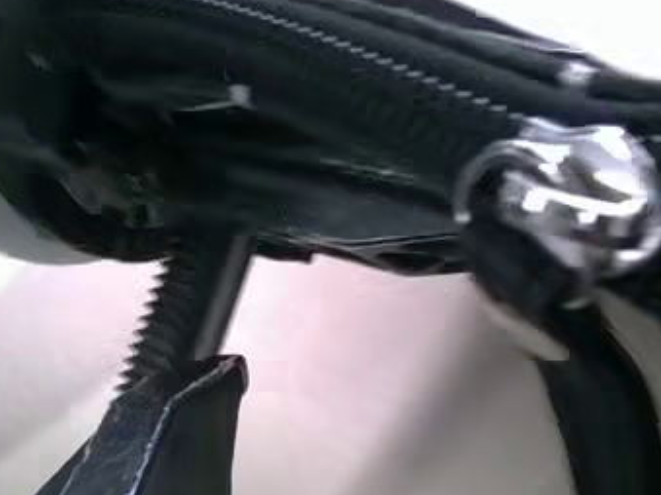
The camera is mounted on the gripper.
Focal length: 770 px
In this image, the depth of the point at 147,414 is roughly 7.6 cm.
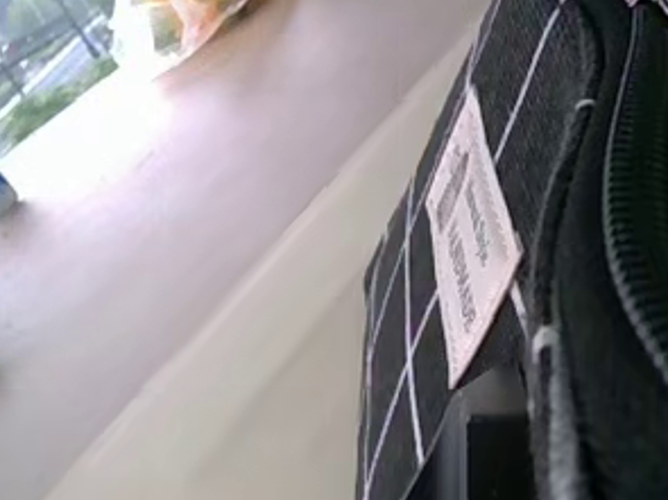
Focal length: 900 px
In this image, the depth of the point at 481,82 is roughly 15.5 cm.
